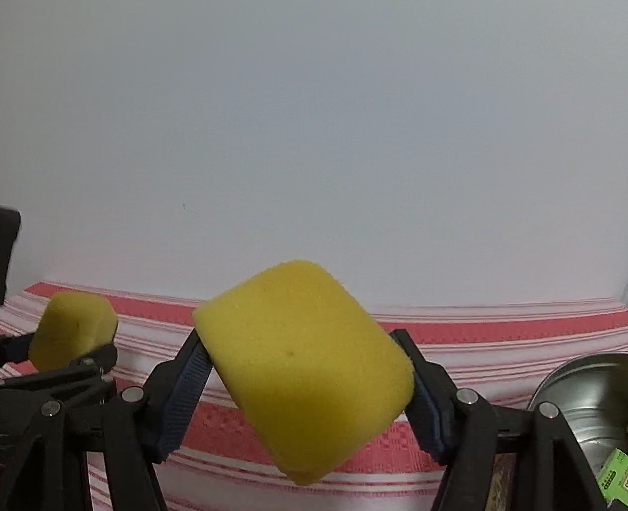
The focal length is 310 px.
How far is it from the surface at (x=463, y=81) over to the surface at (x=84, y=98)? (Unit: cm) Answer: 53.8 centimetres
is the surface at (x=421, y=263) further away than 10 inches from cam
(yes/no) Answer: Yes
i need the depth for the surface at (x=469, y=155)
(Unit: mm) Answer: 345 millimetres
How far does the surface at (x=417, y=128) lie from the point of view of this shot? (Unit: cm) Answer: 33.8 centimetres
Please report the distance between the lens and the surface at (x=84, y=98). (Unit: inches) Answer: 12.6 inches
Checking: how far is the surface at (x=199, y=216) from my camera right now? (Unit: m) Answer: 0.379 metres
